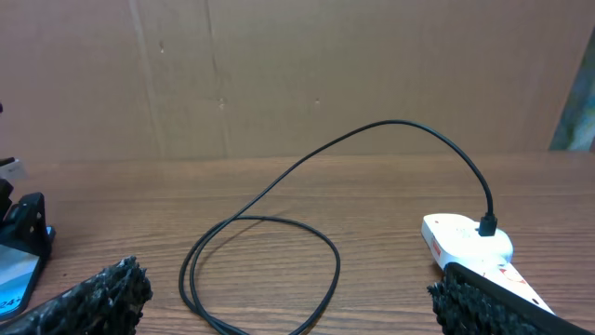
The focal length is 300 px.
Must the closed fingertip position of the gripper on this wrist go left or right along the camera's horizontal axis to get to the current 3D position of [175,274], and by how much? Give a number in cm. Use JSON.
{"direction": "left", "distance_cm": 13.9}

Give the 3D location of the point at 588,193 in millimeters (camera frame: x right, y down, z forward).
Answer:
(459, 42, 467)

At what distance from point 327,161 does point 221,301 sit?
36.4cm

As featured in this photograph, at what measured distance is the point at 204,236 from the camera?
0.41 metres

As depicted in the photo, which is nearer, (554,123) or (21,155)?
(554,123)

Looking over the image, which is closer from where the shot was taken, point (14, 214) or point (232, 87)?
point (14, 214)

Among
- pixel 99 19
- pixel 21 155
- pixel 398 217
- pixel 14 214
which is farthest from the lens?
pixel 21 155

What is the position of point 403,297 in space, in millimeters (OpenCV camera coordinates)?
(111, 133, 305)

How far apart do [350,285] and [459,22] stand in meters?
0.49

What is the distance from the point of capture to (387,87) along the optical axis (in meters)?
0.58

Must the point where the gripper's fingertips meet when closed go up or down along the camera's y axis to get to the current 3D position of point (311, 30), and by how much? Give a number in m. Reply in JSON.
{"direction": "up", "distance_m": 0.281}

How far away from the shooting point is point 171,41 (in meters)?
0.56

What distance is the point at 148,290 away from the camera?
97 millimetres

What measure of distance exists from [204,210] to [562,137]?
711 millimetres

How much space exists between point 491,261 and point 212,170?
47.3 centimetres

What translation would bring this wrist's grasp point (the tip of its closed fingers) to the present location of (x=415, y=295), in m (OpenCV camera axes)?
(0.123, 0.097, 0.211)

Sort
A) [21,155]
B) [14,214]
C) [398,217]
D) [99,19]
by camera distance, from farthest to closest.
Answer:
[21,155], [99,19], [398,217], [14,214]

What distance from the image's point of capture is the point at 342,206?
46.2 cm

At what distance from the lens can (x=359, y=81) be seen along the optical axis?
0.58 m

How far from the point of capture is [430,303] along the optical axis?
29.6 cm

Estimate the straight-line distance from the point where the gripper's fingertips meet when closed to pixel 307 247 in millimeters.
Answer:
295

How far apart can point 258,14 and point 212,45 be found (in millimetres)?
104

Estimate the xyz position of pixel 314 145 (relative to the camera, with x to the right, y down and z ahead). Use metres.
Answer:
(0.041, -0.043, 0.636)

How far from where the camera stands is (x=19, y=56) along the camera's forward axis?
587mm

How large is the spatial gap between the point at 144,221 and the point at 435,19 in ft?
1.93

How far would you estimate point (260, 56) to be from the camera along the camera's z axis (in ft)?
1.86
